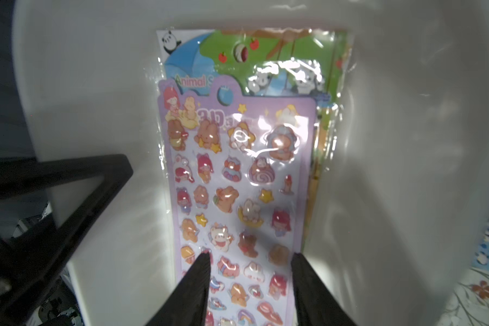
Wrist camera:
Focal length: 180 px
To land the fingertips on the purple sheet seen at [240, 183], translate the gripper 8 millimeters to the left, 30 millimeters up and 25 millimeters forward.
To land the fingertips on the green panda sheet seen at [268, 56], translate the gripper 6 millimeters to the right, 90 millimeters up and 33 millimeters forward.
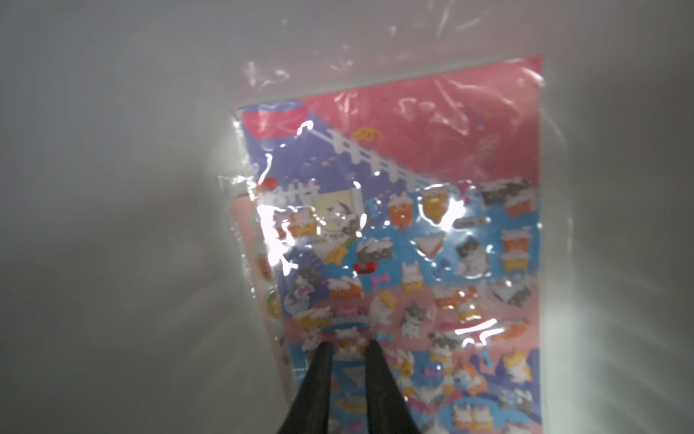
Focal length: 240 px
To land the fingertips on the top sheet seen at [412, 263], translate the gripper 25 millimeters to the right, 32 millimeters up and 12 millimeters forward.
